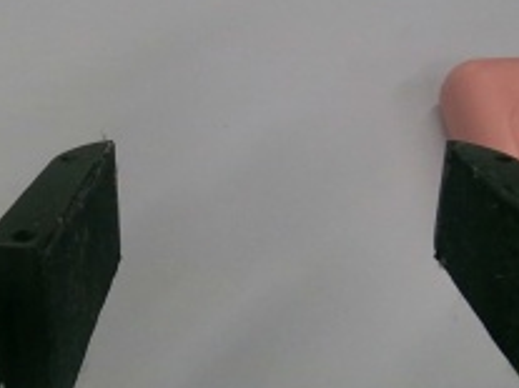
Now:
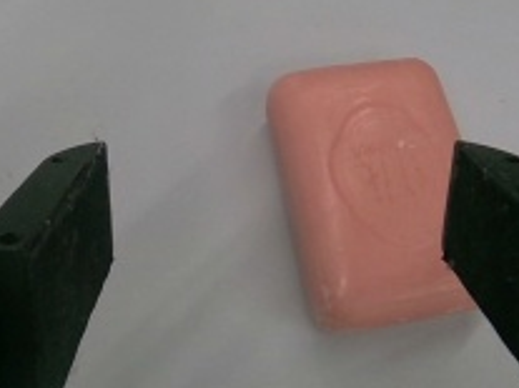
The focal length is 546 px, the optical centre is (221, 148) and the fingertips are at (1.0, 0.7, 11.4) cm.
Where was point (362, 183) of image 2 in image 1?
out of view
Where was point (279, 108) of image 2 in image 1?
[462, 85]
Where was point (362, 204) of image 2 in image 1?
out of view
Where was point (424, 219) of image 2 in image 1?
out of view
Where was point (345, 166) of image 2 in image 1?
out of view
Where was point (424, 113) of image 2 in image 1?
out of view
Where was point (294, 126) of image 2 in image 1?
[477, 98]
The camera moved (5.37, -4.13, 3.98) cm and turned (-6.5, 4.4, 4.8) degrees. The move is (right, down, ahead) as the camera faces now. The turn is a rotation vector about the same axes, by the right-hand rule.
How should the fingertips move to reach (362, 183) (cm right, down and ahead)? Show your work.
Same point in image 1: out of view, so can't triangulate
Depth by eye ≈ 15.2 cm
Right of the camera = (x − centre x) × depth ÷ focal length = (362 − 221) × 15.2 ÷ 546 = 3.9 cm
Down from the camera = (y − centre y) × depth ÷ focal length = (183 − 148) × 15.2 ÷ 546 = 1.0 cm
Offset = (right, down, depth) − fingertips = (3.9, 1.0, 15.2) − (1.0, 0.7, 11.4) = (2.9, 0.3, 3.8) cm
Between the fingers? no
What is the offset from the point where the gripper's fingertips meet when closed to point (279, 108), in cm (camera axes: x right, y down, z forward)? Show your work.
Same point in image 1: (462, 85)
Lens distortion: small
Without the rotation = (462, 85) rotated by (6.5, -4.4, -4.8) degrees = (409, 6)
Parallax in x = 409 − 279 = 130 px
Pixels from centre = 409 − 221 = 188 px
Depth = (focal length × move right − pixels from centre × move ahead) ÷ parallax = (546 × 5.37 − 188 × 3.98) ÷ 130 = (2932.02 − 748.24) ÷ 130 = 2183.78 ÷ 130 = 16.8 cm
Right of the camera = (x − centre x) × depth ÷ focal length = (279 − 221) × 16.8 ÷ 546 = 1.8 cm
Down from the camera = (y − centre y) × depth ÷ focal length = (108 − 148) × 16.8 ÷ 546 = -1.2 cm
Offset = (right, down, depth) − fingertips = (1.8, -1.2, 16.8) − (1.0, 0.7, 11.4) = (0.8, -1.9, 5.4) cm
Between the fingers? no
